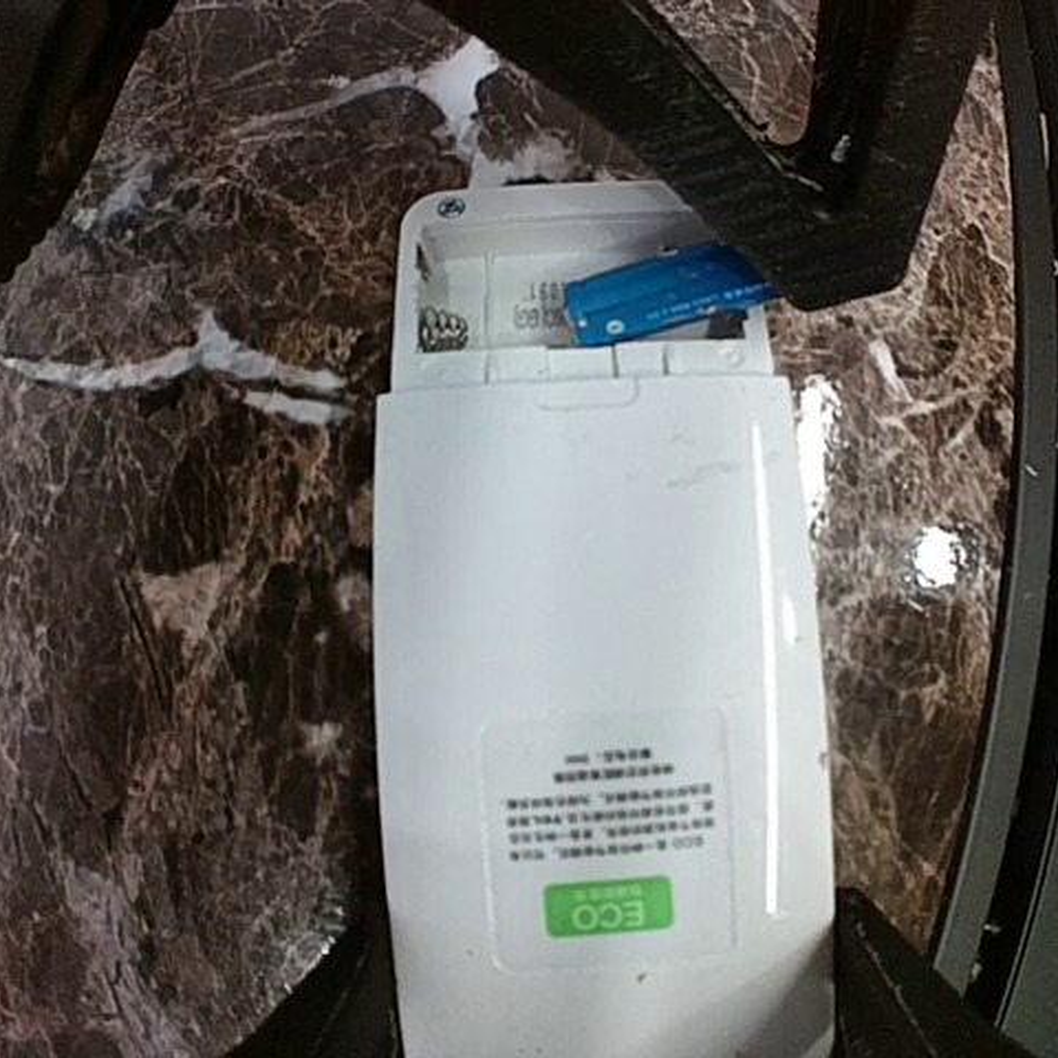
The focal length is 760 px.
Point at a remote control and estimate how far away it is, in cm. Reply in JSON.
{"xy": [600, 728], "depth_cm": 8.5}
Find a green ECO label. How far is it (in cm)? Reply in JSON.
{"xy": [607, 907], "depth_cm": 8.1}
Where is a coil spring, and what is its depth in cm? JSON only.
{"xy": [441, 327], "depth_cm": 10.6}
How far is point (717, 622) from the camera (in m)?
0.088
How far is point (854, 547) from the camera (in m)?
0.112
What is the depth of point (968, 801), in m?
0.106
